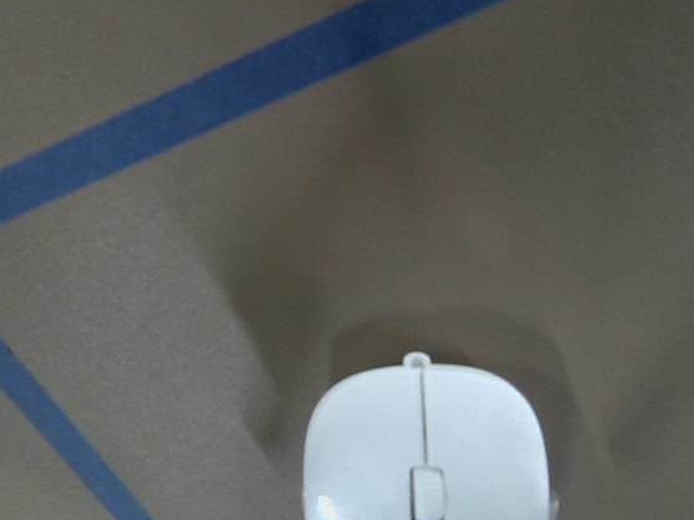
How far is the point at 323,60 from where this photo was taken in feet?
0.384

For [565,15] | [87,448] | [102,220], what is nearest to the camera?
[565,15]

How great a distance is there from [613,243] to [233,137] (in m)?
0.090

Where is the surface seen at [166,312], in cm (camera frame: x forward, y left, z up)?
(14.5, 4.5, -1.3)

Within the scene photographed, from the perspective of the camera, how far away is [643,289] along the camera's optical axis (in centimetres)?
13.8

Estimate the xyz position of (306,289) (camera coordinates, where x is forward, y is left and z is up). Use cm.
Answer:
(14.1, 1.0, -0.7)

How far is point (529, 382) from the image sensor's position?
151mm

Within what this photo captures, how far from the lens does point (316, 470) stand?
14.2cm

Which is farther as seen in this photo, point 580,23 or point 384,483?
point 384,483

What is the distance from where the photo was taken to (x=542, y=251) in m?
0.134

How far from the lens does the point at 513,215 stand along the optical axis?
0.131m

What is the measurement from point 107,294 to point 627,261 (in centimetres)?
12.6

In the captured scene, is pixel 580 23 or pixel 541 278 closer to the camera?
pixel 580 23

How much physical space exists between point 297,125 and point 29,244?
7.0 centimetres

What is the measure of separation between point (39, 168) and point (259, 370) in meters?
0.071

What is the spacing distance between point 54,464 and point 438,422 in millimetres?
114

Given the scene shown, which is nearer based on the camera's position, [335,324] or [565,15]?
[565,15]

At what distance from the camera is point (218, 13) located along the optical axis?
11.3 cm

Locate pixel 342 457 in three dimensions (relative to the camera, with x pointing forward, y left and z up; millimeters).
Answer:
(140, 1, -48)

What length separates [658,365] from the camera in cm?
14.8

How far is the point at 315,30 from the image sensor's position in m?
0.114

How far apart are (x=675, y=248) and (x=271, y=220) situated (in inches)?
3.72

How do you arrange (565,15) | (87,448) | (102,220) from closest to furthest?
(565,15)
(102,220)
(87,448)
